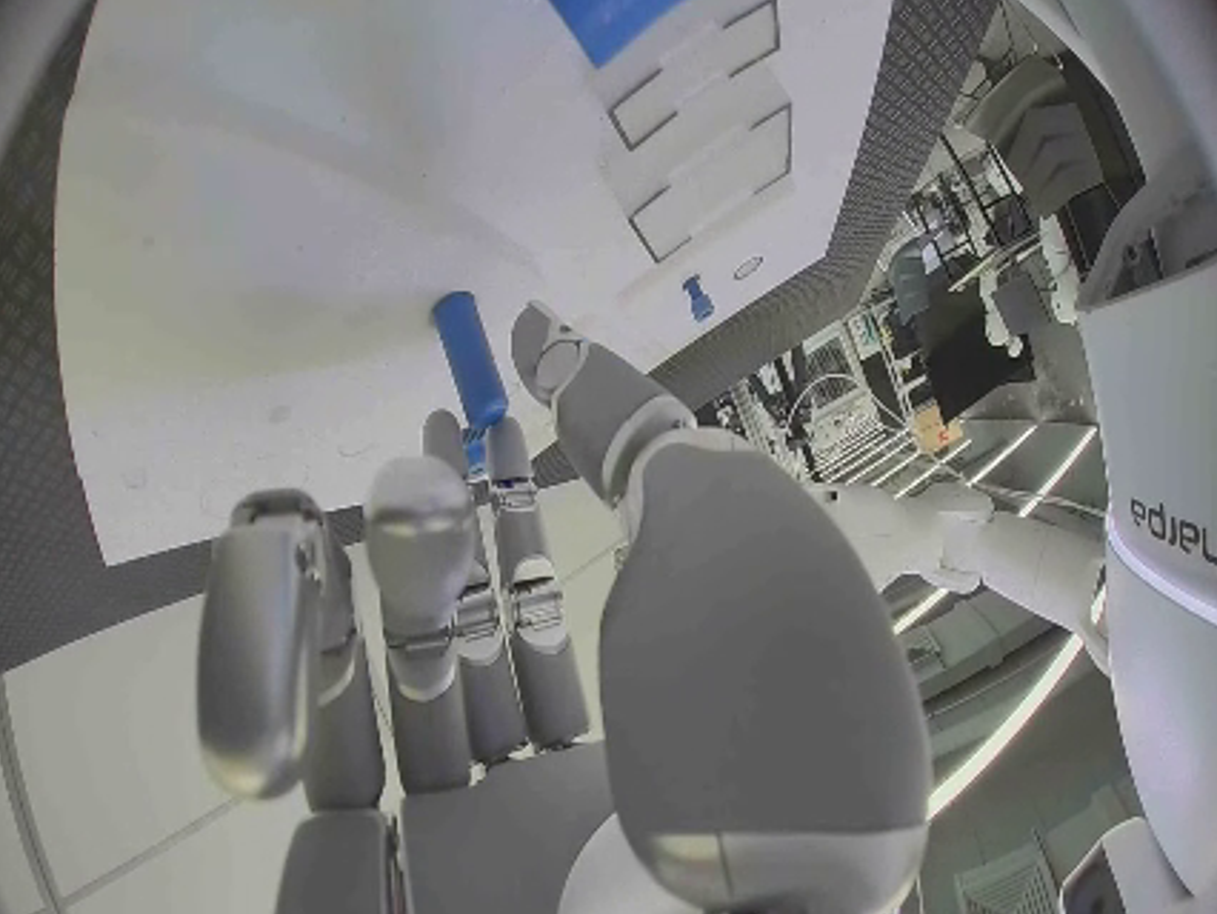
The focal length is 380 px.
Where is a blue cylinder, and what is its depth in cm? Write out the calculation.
Position in the image: (455, 318)
Opposite edges: (449, 296), (493, 423)
Span in the image = √((493 − 449)² + (423 − 296)²) = 134 px
Real span ≈ 4.8 cm
Distance = focal length × real span ÷ span in the image = 380 × 4.8 ÷ 134 = 13.6 cm
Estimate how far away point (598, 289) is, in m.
0.19
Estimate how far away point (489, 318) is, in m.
0.17
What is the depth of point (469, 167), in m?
0.10
